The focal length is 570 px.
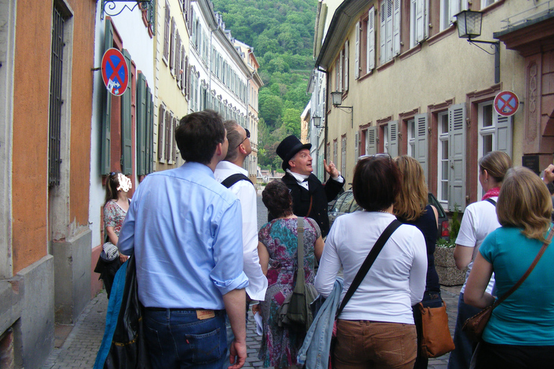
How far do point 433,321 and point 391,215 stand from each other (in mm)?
784

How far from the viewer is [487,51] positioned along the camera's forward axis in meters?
9.86

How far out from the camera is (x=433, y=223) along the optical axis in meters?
3.61

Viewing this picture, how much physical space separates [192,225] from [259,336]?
369cm

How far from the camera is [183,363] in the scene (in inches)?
98.2

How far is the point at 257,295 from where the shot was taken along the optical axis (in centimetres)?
303

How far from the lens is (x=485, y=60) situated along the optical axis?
10.1 meters

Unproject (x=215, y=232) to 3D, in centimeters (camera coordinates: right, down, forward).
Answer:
(-27, 21, 247)

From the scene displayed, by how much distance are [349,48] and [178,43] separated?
20.6ft

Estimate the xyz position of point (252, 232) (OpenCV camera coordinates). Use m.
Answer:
(-0.13, 0.26, 3.02)

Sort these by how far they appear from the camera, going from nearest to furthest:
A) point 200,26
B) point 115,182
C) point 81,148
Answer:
point 115,182 < point 81,148 < point 200,26

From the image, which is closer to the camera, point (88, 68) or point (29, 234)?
point (29, 234)

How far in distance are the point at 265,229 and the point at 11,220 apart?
1.83 m

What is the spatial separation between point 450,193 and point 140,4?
694cm

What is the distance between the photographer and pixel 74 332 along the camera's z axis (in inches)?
222

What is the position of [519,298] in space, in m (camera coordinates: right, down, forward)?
(1.12, 0.52, 2.62)

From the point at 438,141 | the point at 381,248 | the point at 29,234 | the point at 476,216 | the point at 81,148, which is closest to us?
the point at 381,248

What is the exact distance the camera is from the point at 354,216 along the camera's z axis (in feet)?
9.48

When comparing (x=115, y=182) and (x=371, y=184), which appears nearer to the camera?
(x=371, y=184)

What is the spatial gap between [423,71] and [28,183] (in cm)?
1023

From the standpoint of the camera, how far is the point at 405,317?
2.82 m

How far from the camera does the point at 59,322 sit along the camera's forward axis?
5848 millimetres

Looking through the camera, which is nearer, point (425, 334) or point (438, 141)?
point (425, 334)
